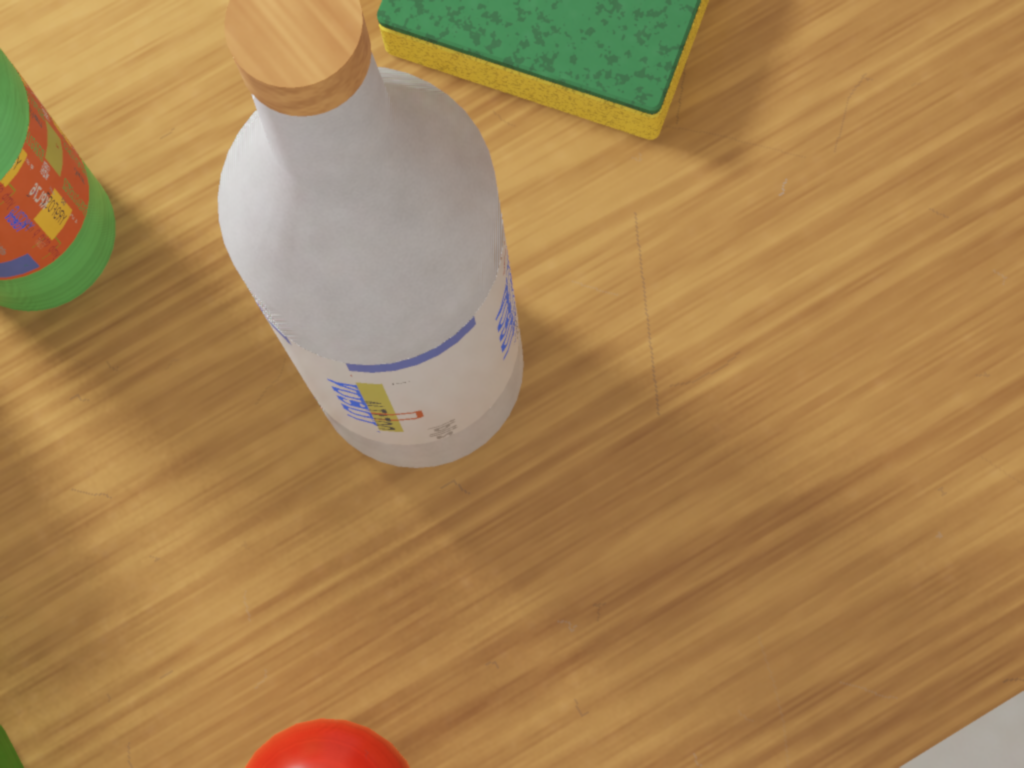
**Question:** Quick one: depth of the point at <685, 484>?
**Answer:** ~71.0 centimetres

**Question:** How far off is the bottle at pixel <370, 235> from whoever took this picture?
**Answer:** ~50.6 centimetres

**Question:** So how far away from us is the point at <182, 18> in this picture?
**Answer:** ~76.1 centimetres

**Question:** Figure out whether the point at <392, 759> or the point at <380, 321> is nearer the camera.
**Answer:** the point at <380, 321>

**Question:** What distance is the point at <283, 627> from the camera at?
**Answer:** ~70.4 centimetres

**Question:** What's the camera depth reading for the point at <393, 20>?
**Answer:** ~72.2 centimetres

